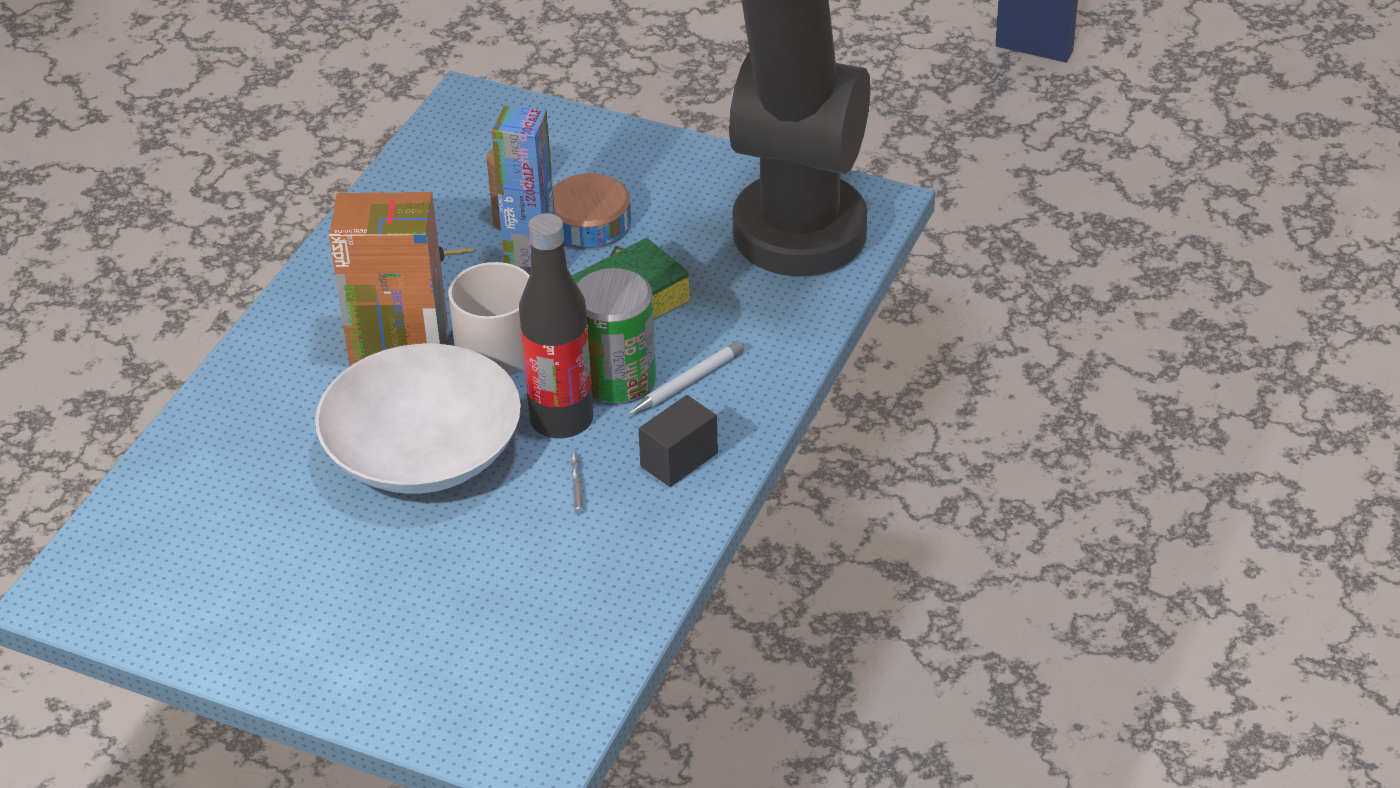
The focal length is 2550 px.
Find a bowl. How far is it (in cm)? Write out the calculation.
Position in the image: (418, 417)
Endpoints: (315, 419), (518, 419)
Size in pixels = 518 - 315 = 203 px
True size ~ 18.5 cm
Distance = focal length * true size / size in pixels = 2550 * 18.5 / 203 = 232.4 cm
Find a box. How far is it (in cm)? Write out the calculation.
Position in the image: (521, 178)
Endpoints: (497, 191), (552, 187)
Size in pixels = sqrt((552 - 497)**2 + (191 - 187)**2) = 55 px
True size ~ 5.2 cm
Distance = focal length * true size / size in pixels = 2550 * 5.2 / 55 = 241.1 cm
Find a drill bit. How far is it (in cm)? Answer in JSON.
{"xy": [577, 484], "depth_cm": 230.1}
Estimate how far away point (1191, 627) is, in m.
3.02
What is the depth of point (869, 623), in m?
3.04
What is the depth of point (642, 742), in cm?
291.1
